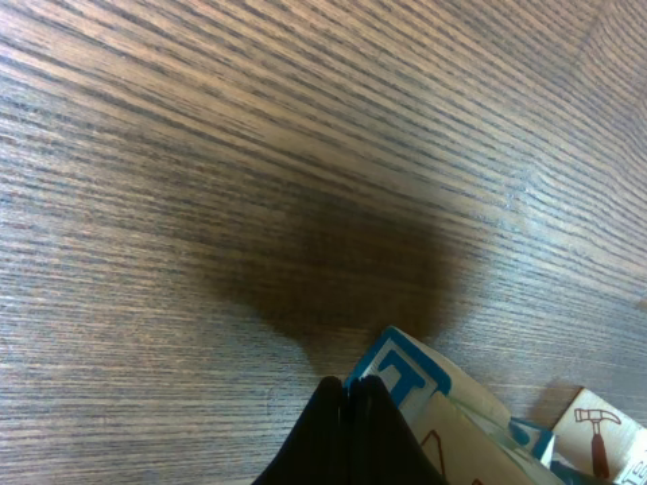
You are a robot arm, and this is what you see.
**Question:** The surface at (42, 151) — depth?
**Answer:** 8.2 centimeters.

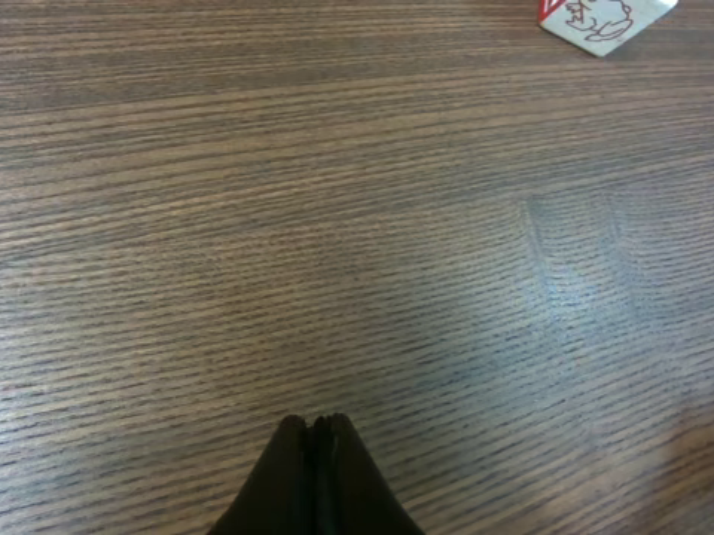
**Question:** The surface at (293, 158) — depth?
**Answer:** 13.3 centimeters.

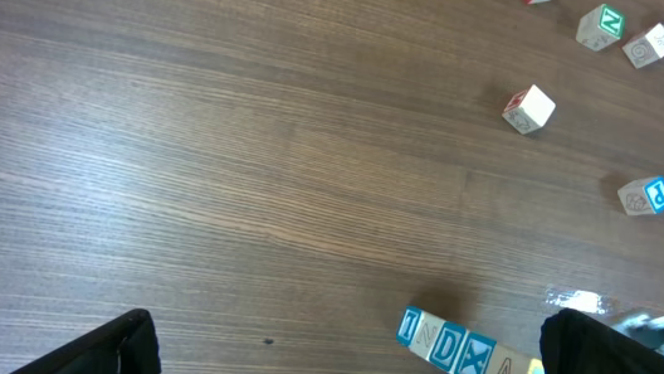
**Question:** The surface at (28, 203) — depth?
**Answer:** 29.8 centimeters.

